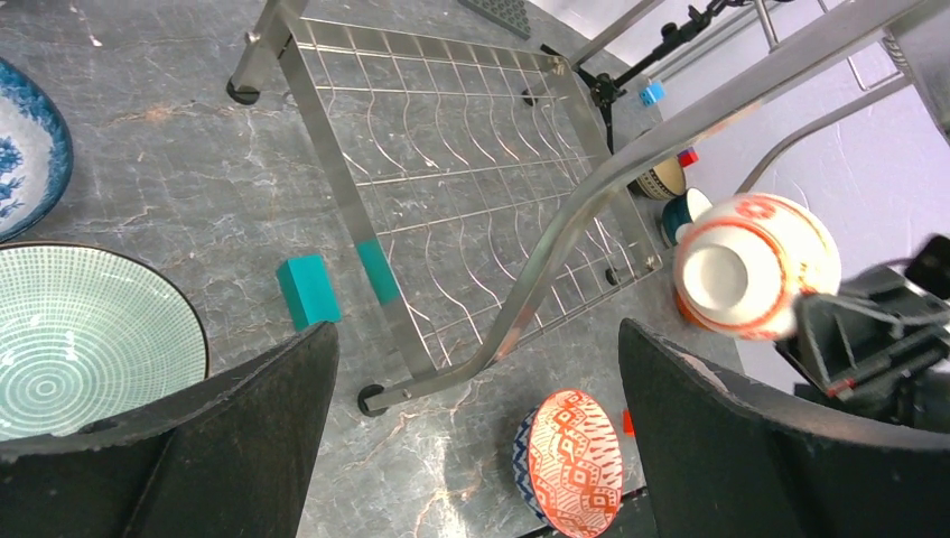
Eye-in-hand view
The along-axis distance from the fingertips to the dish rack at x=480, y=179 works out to 33.0 cm.
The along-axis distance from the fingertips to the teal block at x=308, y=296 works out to 11.8 cm.
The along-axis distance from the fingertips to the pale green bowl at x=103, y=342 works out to 4.6 cm.
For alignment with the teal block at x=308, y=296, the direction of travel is left.
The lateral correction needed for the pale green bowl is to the left.
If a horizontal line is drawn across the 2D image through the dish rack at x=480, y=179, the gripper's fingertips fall below it.
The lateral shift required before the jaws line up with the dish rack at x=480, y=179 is 0.2 cm to the right.
